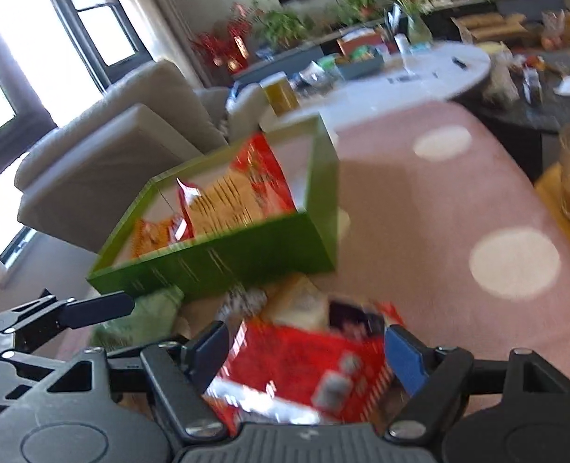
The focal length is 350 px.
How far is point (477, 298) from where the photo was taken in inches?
8.14

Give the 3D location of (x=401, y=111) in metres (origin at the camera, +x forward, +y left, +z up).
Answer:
(0.464, -0.168, 0.178)

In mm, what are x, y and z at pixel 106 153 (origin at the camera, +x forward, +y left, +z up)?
(632, 368, 163)

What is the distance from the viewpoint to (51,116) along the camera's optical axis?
51.93 inches

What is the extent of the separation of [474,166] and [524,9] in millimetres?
2576

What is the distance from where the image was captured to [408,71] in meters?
0.92

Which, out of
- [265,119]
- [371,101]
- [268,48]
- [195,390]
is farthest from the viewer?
[268,48]

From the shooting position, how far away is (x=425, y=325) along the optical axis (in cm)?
21.2

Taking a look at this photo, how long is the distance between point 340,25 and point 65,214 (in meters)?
2.27

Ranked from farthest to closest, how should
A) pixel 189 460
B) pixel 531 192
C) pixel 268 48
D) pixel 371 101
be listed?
pixel 268 48 > pixel 371 101 > pixel 531 192 > pixel 189 460

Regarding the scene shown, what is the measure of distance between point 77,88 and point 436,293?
2.07m

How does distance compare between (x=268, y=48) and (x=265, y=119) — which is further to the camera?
(x=268, y=48)

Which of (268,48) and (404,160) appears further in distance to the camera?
(268,48)

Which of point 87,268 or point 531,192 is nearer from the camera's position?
point 531,192

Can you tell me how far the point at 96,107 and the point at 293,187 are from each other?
0.56m

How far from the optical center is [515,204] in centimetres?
24.9

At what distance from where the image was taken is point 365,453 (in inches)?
1.87

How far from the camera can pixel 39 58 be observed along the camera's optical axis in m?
1.33

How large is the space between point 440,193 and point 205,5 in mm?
2659

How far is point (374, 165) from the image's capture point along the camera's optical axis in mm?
393

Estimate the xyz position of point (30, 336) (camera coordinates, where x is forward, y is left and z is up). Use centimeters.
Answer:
(16.8, 16.2, -6.3)

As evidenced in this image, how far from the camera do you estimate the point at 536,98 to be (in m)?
0.66

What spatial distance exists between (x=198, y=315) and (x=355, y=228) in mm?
173
